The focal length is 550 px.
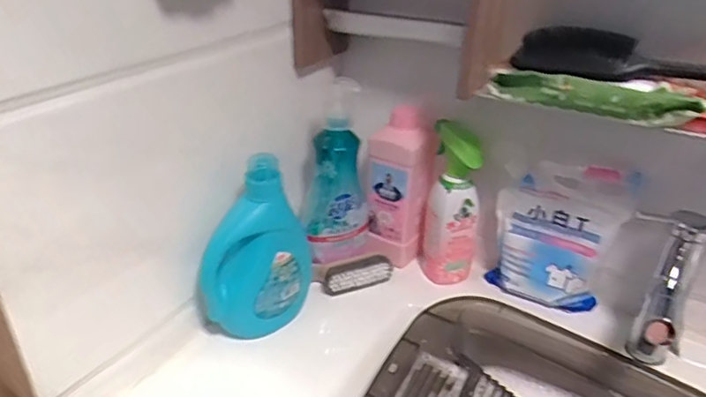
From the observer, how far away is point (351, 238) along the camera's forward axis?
83.0cm

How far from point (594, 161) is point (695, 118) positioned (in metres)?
0.147

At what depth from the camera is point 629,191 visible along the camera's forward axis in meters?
0.704

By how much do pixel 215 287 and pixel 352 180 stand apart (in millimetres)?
245

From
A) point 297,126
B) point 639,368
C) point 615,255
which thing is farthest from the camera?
point 297,126

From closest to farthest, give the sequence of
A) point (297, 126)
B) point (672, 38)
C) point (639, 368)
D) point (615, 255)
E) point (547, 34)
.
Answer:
point (672, 38), point (547, 34), point (639, 368), point (615, 255), point (297, 126)

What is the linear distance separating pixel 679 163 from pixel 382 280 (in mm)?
415

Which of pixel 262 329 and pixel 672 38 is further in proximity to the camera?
pixel 262 329

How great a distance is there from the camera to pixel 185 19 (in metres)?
0.588

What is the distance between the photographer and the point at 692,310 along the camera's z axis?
73.3 cm

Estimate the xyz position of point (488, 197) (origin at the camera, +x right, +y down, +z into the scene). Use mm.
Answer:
(195, -2, 796)

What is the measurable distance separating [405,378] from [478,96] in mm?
344

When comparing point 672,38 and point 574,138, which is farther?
point 574,138

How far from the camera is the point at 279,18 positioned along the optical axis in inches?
28.08

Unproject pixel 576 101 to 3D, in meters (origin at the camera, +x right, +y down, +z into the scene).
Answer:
(0.228, -0.099, 0.565)

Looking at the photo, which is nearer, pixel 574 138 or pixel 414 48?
pixel 574 138

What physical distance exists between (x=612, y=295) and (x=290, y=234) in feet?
1.494

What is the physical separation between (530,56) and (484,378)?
381 millimetres

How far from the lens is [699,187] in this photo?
0.640 metres

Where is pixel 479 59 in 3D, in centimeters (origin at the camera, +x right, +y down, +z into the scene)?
(15.1, -16.6, 66.1)

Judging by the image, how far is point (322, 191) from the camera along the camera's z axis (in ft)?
2.656

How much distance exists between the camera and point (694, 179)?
0.627m

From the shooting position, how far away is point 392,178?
807 mm
